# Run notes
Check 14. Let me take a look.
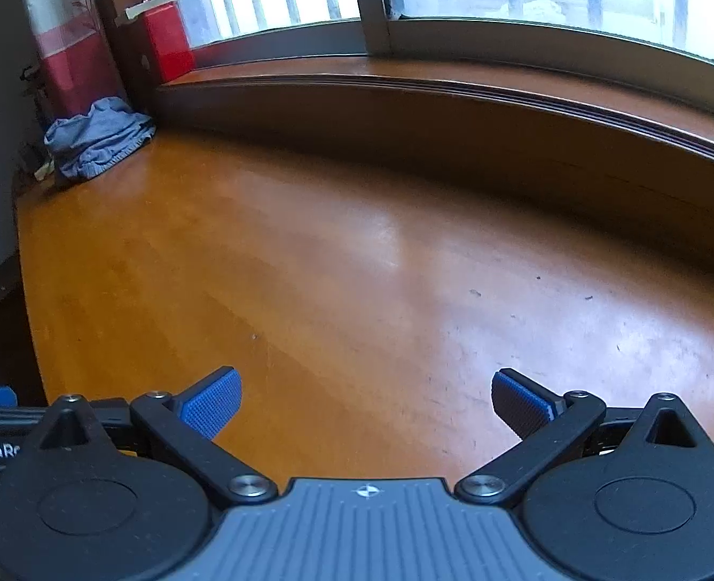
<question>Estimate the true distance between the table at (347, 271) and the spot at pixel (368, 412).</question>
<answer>125 mm.</answer>
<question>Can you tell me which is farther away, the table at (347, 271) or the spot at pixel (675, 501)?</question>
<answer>The table at (347, 271).</answer>
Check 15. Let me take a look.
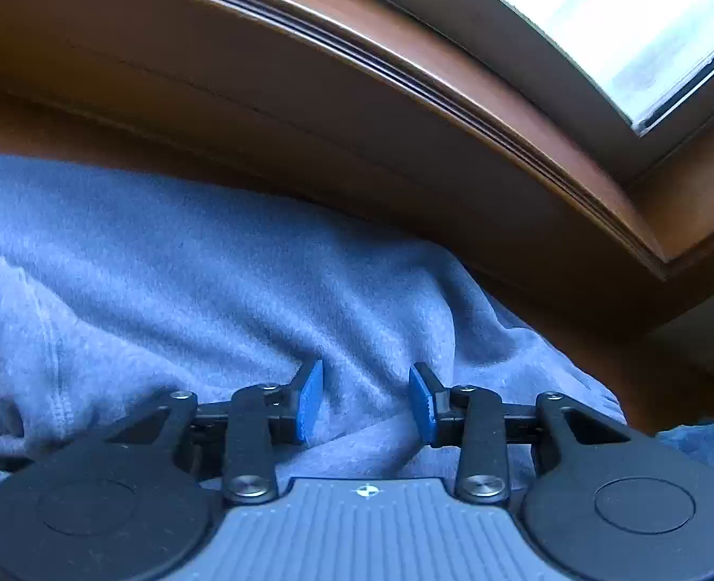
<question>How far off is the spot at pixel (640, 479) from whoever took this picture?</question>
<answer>53 mm.</answer>
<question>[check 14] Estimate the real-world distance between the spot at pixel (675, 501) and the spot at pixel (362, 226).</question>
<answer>320 mm.</answer>
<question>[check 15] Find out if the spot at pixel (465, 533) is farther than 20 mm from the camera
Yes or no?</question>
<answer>Yes.</answer>
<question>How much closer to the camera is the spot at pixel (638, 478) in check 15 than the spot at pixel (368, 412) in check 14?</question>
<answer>156 mm.</answer>
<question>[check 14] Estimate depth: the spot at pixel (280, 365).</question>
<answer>248 mm.</answer>
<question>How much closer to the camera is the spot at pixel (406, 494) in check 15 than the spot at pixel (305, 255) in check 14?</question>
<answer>273 mm.</answer>
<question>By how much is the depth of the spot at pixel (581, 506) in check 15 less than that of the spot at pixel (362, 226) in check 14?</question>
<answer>295 mm.</answer>
